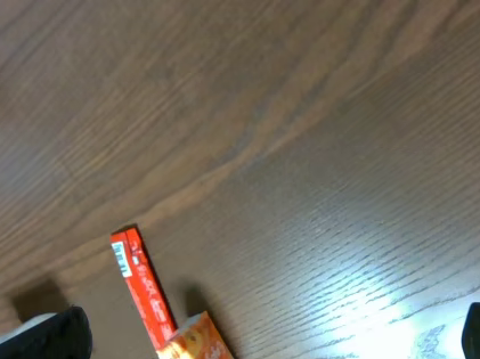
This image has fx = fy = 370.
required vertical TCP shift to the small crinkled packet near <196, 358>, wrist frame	Down: 165 mm.
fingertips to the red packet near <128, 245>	275 mm.
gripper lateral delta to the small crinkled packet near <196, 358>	Left: 60 mm.
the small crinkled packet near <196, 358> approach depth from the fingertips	146 mm.
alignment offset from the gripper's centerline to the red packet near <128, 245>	Left: 131 mm / down: 104 mm.
